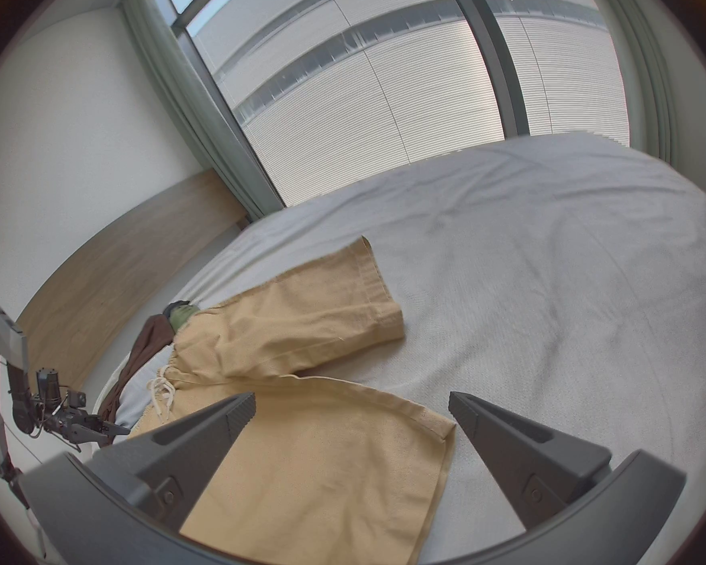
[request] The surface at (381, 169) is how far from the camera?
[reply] around 103.7 centimeters
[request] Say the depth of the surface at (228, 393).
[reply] around 20.8 centimeters
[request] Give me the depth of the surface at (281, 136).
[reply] around 100.8 centimeters
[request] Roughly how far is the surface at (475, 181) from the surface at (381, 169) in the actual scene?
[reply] around 75.6 centimeters
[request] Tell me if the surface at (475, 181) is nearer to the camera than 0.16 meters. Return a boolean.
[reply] false
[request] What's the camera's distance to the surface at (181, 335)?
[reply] around 31.0 centimeters
